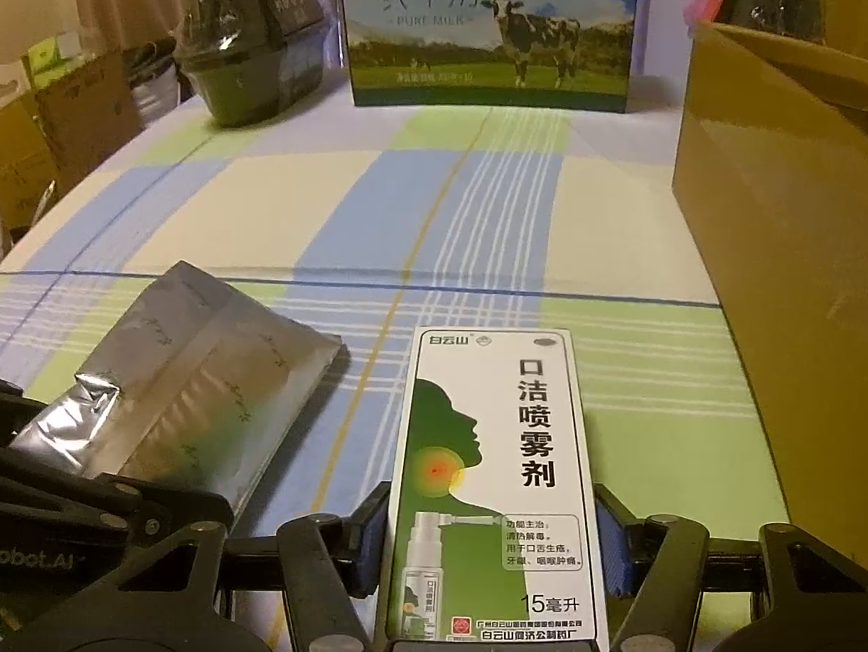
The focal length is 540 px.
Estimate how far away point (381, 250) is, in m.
0.30
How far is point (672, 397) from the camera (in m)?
0.23
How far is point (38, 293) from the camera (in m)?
0.30
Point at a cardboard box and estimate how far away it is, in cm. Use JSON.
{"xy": [510, 8], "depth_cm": 39.9}
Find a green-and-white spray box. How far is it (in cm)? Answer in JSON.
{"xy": [494, 538], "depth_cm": 11.6}
